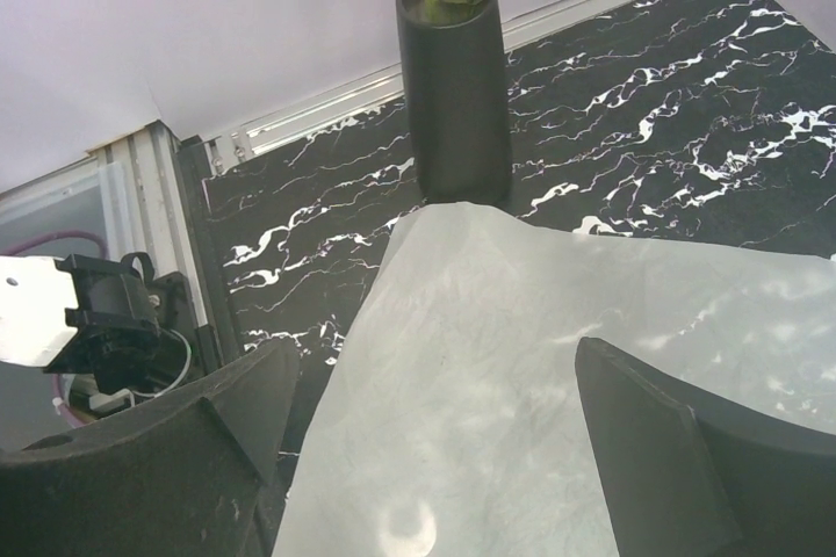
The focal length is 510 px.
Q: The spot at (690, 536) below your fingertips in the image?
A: yes
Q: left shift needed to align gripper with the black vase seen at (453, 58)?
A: no
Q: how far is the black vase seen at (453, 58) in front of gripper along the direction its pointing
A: 0.268 m
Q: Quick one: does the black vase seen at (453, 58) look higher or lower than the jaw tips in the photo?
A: higher
